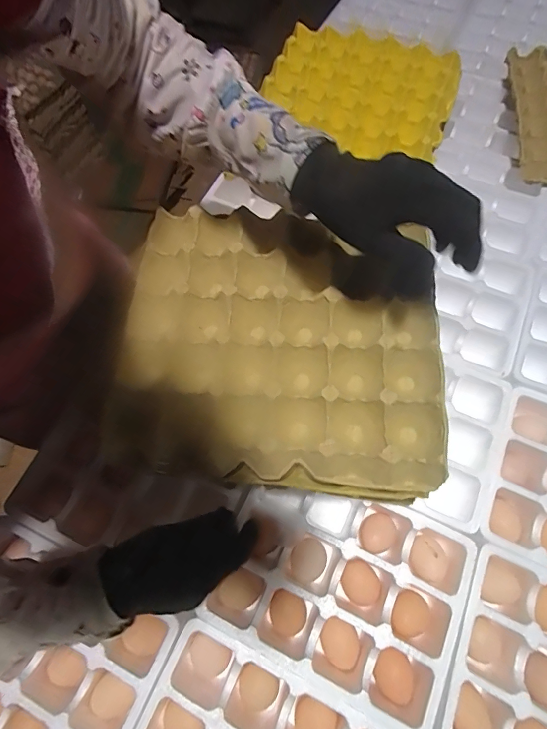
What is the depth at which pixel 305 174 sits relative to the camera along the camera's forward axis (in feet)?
0.875

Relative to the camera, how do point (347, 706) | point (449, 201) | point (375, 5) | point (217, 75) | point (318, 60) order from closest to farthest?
point (449, 201), point (217, 75), point (347, 706), point (318, 60), point (375, 5)

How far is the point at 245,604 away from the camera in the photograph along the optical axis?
39.9 cm

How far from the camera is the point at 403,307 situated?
1.163 ft

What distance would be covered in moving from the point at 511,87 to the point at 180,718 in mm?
994

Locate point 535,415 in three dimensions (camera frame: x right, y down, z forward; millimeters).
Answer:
(315, 61, 435)

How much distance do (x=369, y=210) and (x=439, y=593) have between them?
36.6 centimetres

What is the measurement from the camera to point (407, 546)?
0.388 m

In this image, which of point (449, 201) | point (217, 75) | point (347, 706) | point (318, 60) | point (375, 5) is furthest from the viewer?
point (375, 5)

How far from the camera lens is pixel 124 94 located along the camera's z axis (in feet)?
0.995

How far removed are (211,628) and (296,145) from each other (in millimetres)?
438

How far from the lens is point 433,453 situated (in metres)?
0.295

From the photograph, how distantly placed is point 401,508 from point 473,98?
70.6 centimetres

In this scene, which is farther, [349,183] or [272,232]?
[272,232]

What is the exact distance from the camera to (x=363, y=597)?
400 mm

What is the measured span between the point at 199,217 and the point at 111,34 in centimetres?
16.1

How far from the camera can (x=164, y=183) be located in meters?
1.510

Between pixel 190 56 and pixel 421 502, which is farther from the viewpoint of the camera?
pixel 421 502

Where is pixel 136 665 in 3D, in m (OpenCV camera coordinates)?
(-0.139, 0.307, 0.380)

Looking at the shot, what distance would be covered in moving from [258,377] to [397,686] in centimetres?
34.5

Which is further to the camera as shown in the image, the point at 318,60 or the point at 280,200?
the point at 318,60

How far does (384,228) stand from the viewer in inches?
10.10

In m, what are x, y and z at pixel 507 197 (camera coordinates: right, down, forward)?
(0.352, -0.252, 0.550)
